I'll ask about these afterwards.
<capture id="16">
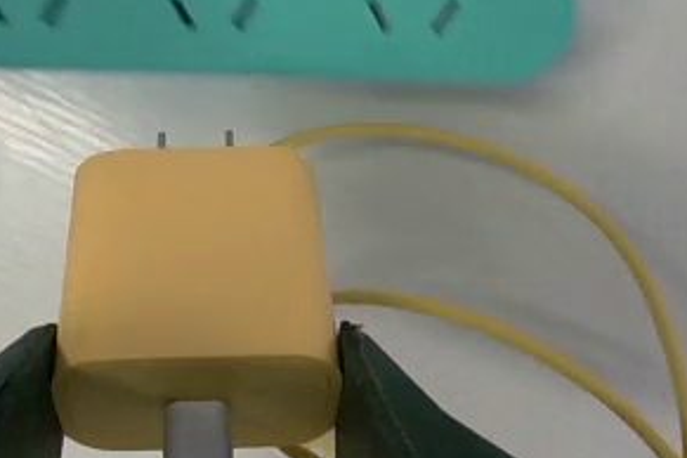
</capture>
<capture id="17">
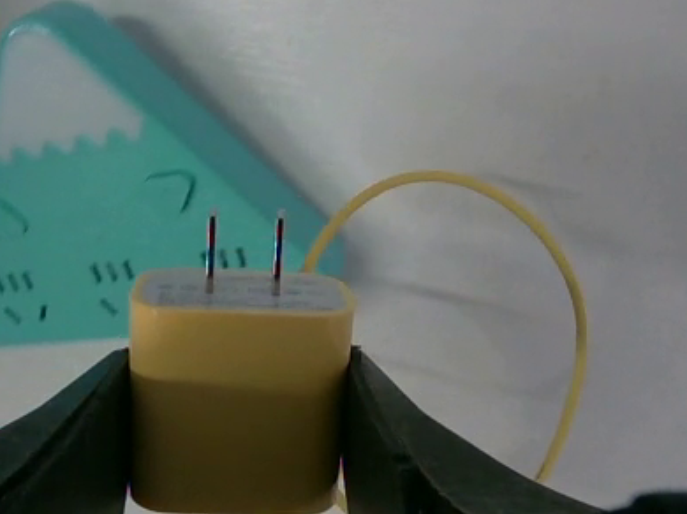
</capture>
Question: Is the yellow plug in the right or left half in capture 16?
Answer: left

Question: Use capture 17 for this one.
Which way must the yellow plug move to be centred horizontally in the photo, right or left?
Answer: right

